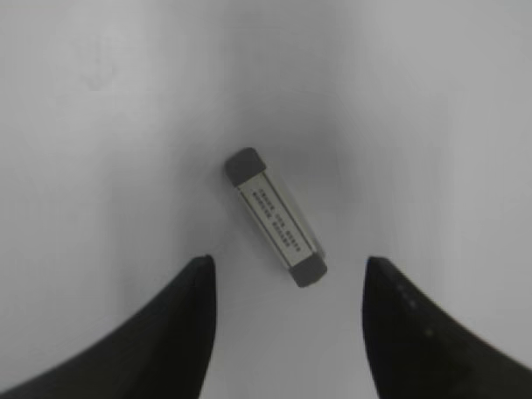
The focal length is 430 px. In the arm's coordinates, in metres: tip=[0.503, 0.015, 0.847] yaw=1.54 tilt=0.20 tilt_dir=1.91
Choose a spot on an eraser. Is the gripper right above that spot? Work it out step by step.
Eraser: pixel (265, 197)
Going straight down, the gripper lands at: (258, 210)
Error right in the picture ≈ 0.003 m
Error up in the picture ≈ 0.006 m
Picture right, in the arm's axes = (cos(yaw), sin(yaw)) = (cos(1.54), sin(1.54)) = (0.031, 1.000)
Picture up, in the arm's axes = (-sin(yaw), cos(yaw)) = (-1.000, 0.031)
Move = error right × picture right + error up × picture up = 0.003 × (0.031, 1.000) + 0.006 × (-1.000, 0.031) = (-0.006, 0.003) m
New position = tip + move = (0.503, 0.015) + (-0.006, 0.003) = (0.497, 0.018) m
Distance to move = √((-0.006)² + 0.003²) = 0.007 m
Lined up (within 0.02 m)? 0.007 < 0.02, so yes
